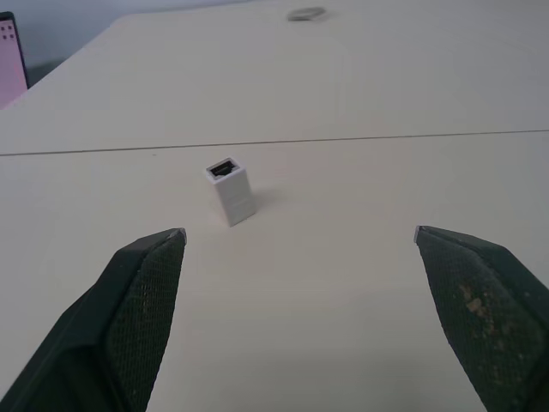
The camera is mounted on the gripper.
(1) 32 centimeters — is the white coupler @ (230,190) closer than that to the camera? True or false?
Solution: true
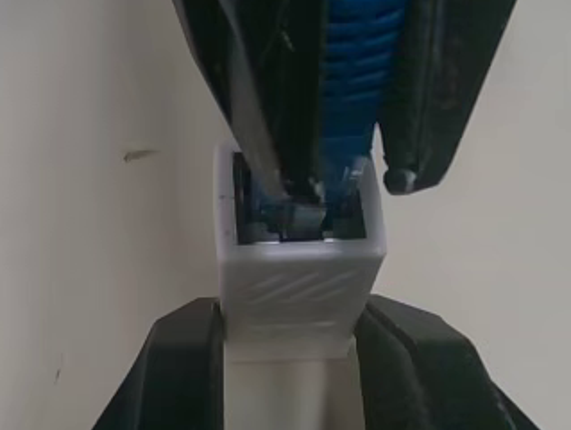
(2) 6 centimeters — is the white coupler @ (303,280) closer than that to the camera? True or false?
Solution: false
